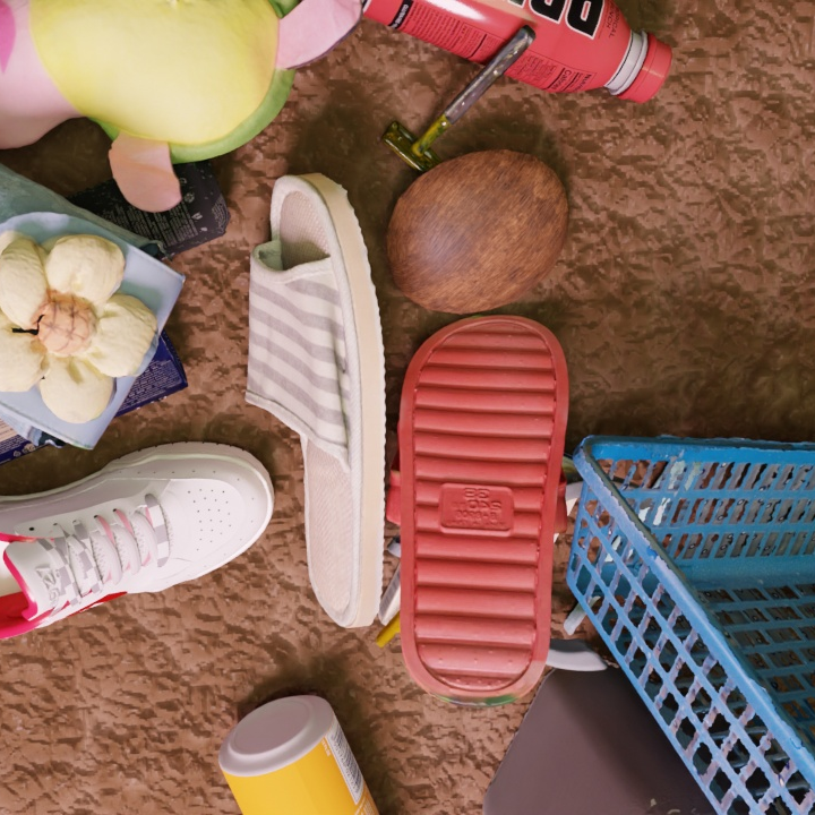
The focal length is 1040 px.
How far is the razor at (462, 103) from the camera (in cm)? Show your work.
Edges: (387, 145), (535, 35)
Physical size parallel to the image plane ≈ 10.4 cm
Apparent size = √((535 − 387)² + (145 − 35)²) = 184 px
Depth = focal length × physical size / apparent size = 1040 × 10.4 / 184 = 58.8 cm
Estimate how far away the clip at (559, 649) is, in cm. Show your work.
Edges: (375, 642), (588, 644)
Physical size parallel to the image plane ≈ 13.4 cm
Apparent size = √((588 − 375)² + (644 − 642)²) = 213 px
Depth = focal length × physical size / apparent size = 1040 × 13.4 / 213 = 65.4 cm
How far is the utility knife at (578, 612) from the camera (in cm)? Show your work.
Edges: (686, 466), (562, 625)
Physical size parallel to the image plane ≈ 13.4 cm
Apparent size = √((686 − 562)² + (625 − 466)²) = 202 px
Depth = focal length × physical size / apparent size = 1040 × 13.4 / 202 = 69.0 cm
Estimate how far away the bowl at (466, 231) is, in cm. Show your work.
Edges: (388, 228), (568, 228)
Physical size parallel to the image plane ≈ 10.6 cm
Apparent size = 568 − 388 = 180 px
Depth = focal length × physical size / apparent size = 1040 × 10.6 / 180 = 61.2 cm
